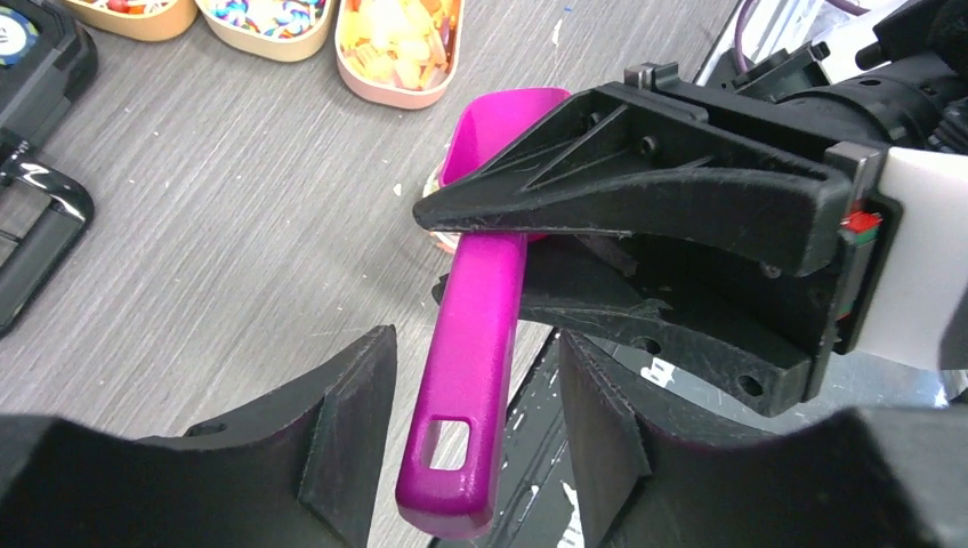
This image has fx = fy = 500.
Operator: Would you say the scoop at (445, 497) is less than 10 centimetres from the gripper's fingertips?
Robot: yes
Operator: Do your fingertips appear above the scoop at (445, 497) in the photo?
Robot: yes
